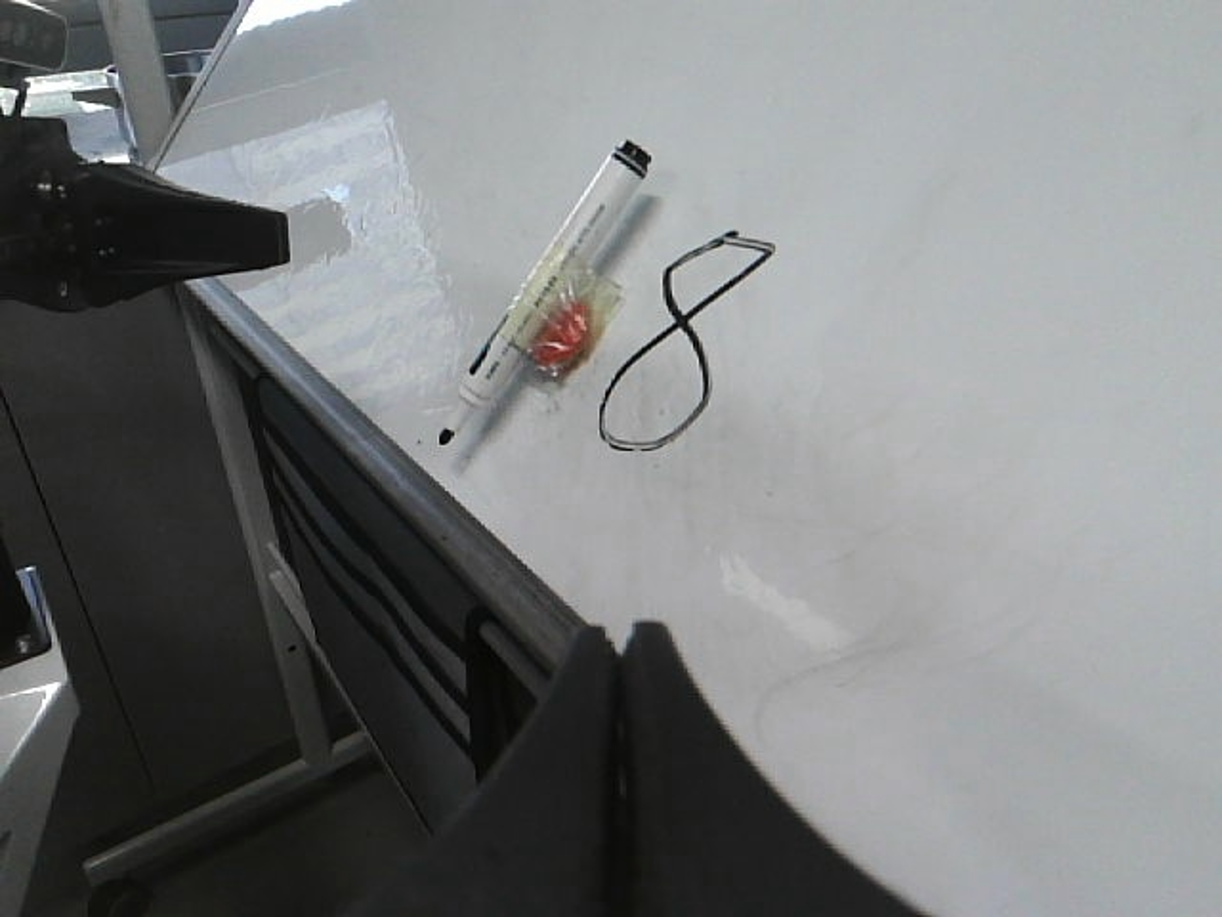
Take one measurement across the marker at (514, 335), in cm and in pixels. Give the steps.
Physical size: about 14.9 cm
Edge pixels: (442, 444), (640, 147)
Size in the image = sqrt((640 - 442)^2 + (444 - 147)^2) = 357 px
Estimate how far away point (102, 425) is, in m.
0.995
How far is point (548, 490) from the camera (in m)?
0.347
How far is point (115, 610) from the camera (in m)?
1.093
